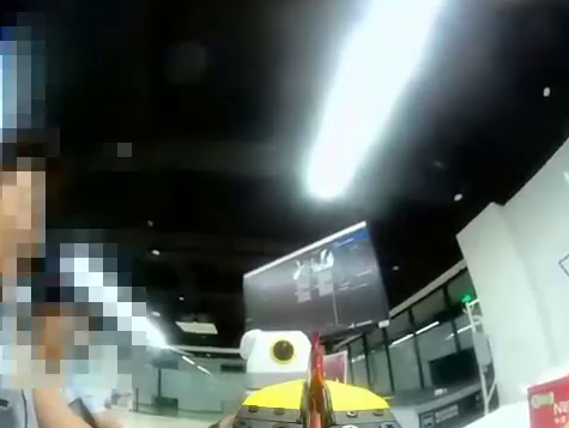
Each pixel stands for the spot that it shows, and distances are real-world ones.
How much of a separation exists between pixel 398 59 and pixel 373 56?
0.503ft

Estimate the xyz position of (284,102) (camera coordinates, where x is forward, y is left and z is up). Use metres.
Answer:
(1.766, 0.020, 0.838)

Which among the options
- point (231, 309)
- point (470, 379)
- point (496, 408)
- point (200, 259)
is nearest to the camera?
point (496, 408)

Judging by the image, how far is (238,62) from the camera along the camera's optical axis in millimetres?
1544

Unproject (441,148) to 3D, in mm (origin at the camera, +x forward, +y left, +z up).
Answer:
(1865, -1329, 644)

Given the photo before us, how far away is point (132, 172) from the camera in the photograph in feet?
7.031

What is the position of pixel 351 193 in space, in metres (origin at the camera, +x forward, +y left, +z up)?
(2.354, -0.630, 0.204)

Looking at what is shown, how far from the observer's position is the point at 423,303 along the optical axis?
3.675 m

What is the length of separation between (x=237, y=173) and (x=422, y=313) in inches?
146.35

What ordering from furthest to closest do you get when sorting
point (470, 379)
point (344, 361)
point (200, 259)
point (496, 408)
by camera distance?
point (200, 259), point (470, 379), point (496, 408), point (344, 361)

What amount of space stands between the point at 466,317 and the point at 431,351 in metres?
0.935

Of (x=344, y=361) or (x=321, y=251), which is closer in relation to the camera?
(x=344, y=361)

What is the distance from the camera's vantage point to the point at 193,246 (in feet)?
9.654

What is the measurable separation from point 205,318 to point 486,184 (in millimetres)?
4997

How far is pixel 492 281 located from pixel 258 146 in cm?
265.2

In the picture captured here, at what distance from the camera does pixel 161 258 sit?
307.1cm

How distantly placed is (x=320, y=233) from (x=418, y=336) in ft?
9.115

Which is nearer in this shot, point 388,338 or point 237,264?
point 237,264

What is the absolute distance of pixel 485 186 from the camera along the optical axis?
2044 mm

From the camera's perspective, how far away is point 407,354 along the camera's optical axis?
12.082ft

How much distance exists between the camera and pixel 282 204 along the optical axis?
8.183 feet

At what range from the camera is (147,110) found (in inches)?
68.66

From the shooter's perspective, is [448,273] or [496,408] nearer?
[496,408]
